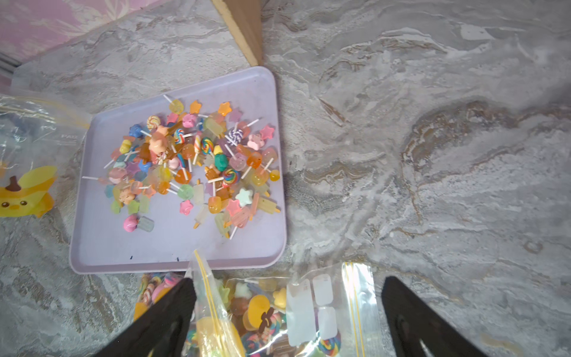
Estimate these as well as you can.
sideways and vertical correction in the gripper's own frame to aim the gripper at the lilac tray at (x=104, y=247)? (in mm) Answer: 304 mm to the left, then 161 mm down
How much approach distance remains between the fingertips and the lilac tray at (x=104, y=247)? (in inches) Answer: about 7.2 in
